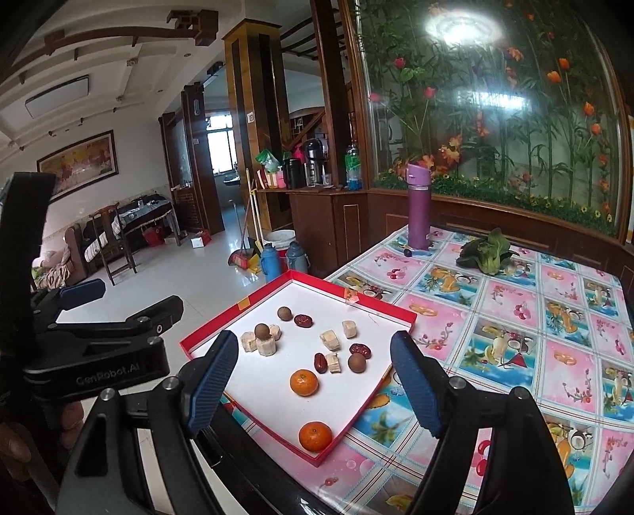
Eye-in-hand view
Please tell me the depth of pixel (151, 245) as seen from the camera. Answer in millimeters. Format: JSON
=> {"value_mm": 3472}
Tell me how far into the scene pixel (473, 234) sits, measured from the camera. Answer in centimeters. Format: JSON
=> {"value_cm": 65}
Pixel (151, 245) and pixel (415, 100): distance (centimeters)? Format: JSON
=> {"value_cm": 415}
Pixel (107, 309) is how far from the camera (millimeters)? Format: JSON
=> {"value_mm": 1853}
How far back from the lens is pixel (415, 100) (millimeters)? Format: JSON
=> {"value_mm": 1113}
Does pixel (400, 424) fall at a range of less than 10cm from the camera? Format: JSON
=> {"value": false}
